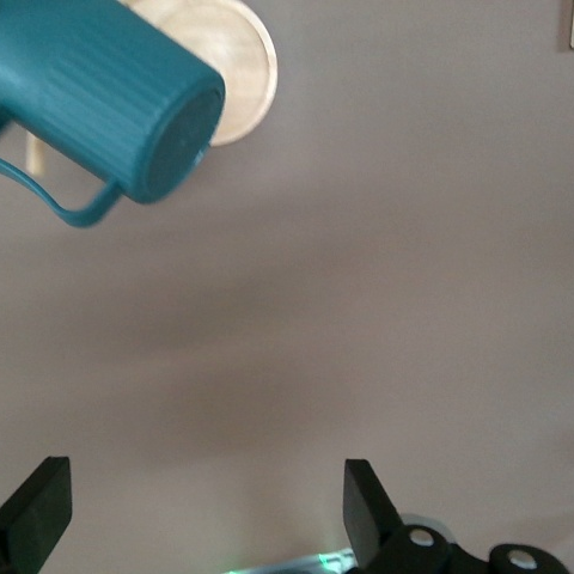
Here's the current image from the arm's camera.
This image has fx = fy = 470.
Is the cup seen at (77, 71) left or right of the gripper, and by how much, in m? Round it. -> left: 0.06
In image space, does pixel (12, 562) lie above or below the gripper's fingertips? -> below
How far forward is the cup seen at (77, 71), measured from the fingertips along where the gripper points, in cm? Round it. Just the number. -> 5
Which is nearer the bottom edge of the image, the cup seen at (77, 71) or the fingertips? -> the fingertips
